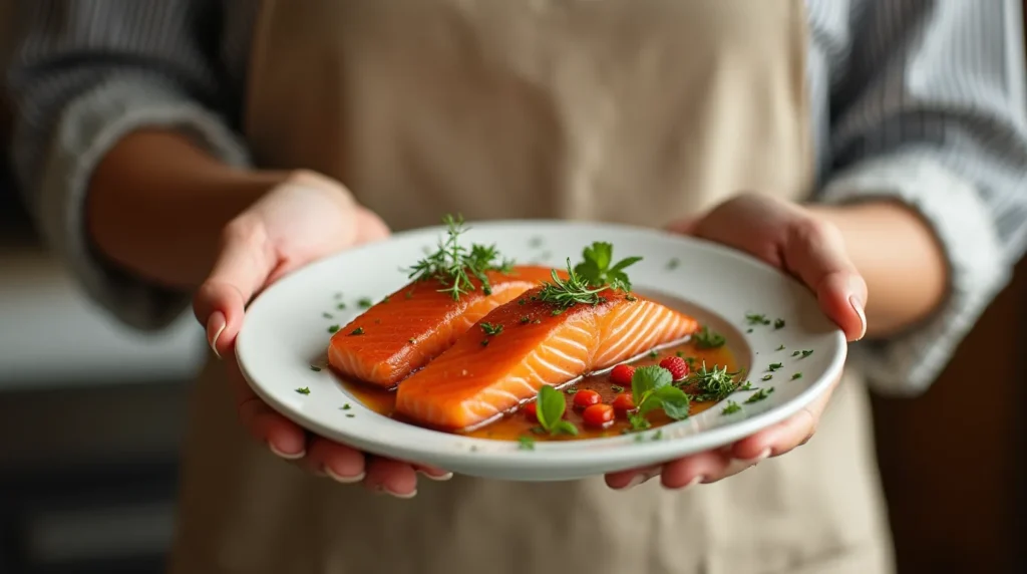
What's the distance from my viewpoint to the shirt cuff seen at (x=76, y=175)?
29.9 in

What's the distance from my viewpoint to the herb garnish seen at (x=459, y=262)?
26.7 in

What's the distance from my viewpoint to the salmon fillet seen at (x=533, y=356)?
24.5 in

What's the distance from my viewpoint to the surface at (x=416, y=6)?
28.7 in

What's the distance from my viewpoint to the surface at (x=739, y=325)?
25.2 in

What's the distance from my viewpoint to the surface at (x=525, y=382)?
24.2 in

